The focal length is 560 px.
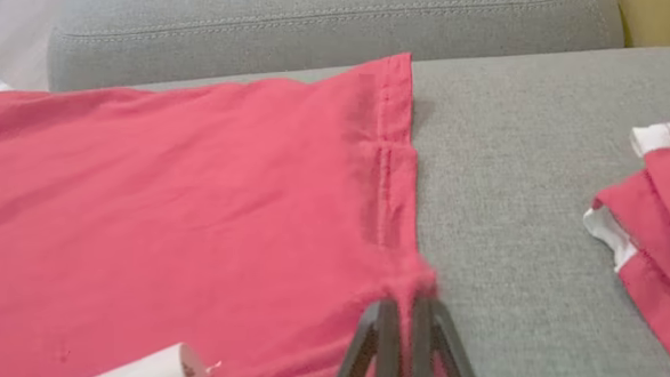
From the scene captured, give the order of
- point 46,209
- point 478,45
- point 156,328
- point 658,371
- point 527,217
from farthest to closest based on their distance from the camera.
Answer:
point 478,45 > point 46,209 > point 527,217 > point 156,328 > point 658,371

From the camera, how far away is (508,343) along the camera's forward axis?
0.176m

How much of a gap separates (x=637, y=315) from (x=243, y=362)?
0.434ft

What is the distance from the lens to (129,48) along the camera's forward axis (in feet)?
1.787

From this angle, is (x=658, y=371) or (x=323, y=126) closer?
(x=658, y=371)

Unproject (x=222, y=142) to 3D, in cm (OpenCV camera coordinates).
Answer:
(-5.4, -2.1, 28.6)

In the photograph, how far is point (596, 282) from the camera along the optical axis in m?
0.191

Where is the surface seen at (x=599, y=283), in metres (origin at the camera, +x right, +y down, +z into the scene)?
(0.095, 0.034, 0.190)

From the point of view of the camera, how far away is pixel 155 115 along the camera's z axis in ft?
1.052

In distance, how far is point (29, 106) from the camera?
0.329m

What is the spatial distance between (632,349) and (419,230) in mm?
90

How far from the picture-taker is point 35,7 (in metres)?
1.603

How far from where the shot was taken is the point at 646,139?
0.669 ft

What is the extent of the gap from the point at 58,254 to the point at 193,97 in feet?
0.421

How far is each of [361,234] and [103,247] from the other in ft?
0.339

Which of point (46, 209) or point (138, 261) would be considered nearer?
point (138, 261)

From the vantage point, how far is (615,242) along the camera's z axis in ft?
0.651

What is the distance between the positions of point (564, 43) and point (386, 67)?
0.925 ft

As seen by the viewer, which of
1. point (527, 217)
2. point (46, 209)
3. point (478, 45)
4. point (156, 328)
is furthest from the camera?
point (478, 45)

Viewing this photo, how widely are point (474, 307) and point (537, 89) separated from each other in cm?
16.7

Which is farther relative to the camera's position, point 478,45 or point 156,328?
point 478,45

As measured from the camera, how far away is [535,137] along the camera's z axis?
26.6cm

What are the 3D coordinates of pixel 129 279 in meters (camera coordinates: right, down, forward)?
(-0.076, 0.034, 0.214)
